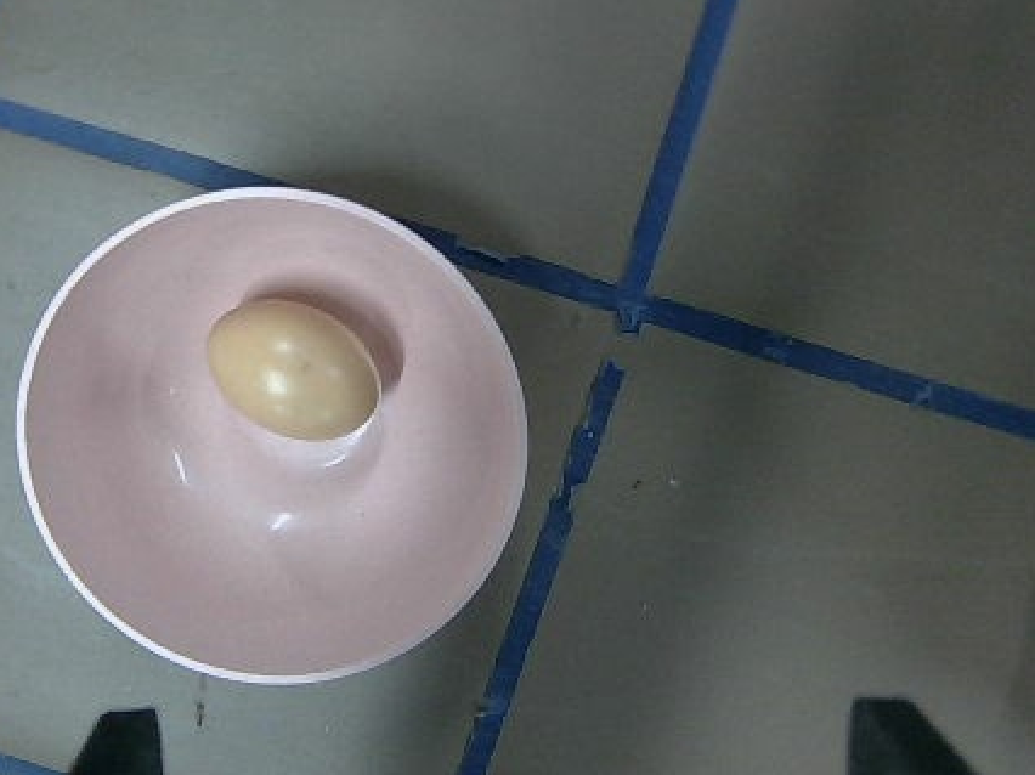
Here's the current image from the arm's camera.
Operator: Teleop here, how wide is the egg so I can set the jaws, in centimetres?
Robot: 5.5 cm.
